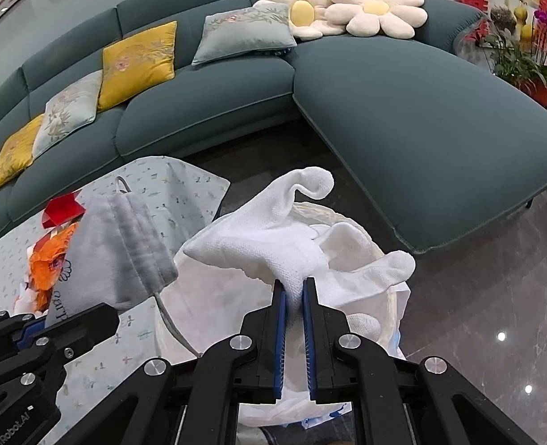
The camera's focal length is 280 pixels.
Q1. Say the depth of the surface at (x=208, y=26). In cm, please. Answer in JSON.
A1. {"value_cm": 101.5}

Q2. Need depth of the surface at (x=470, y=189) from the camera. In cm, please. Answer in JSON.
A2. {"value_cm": 41.5}

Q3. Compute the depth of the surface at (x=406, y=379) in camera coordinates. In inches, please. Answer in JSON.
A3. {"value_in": 2.5}

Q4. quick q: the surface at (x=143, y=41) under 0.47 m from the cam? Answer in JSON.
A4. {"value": false}

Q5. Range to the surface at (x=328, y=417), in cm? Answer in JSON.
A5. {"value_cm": 36.8}

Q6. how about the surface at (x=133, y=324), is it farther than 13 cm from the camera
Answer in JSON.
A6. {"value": true}

